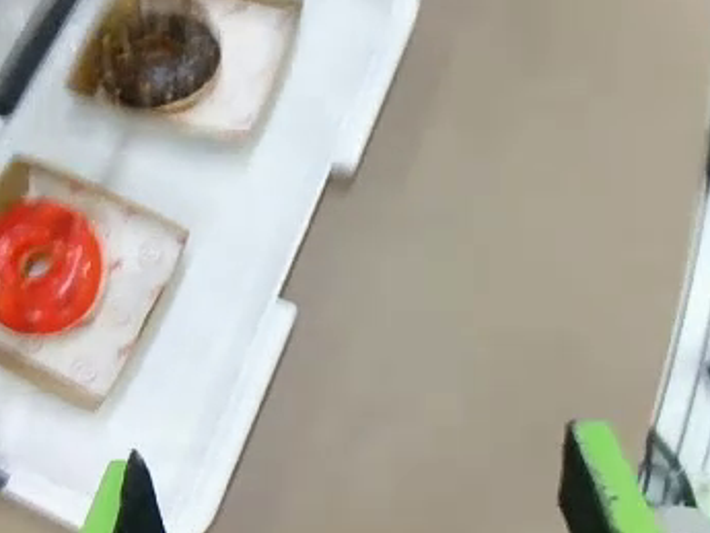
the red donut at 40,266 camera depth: 45.8 centimeters
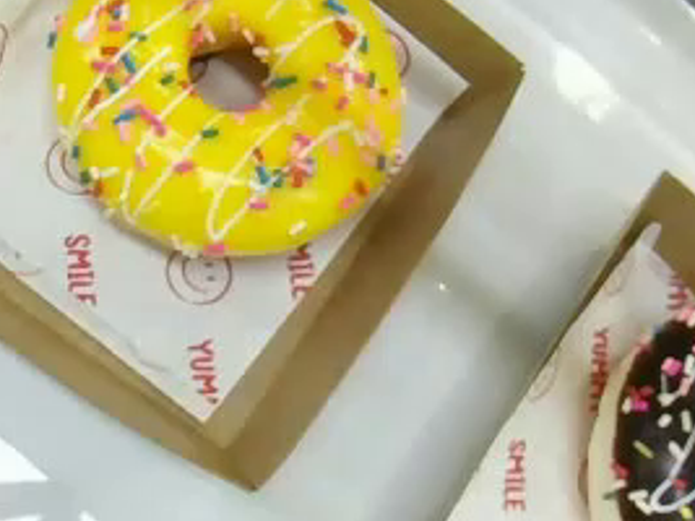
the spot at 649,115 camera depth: 30.8 centimeters
